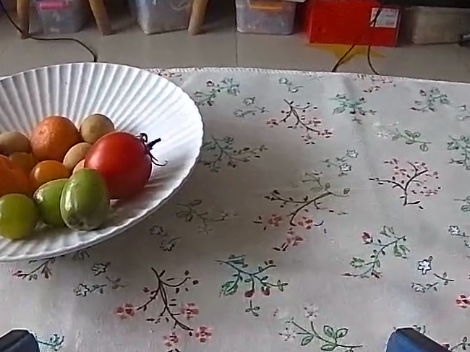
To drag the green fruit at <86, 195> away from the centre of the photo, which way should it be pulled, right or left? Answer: left
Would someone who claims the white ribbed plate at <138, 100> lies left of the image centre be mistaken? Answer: no
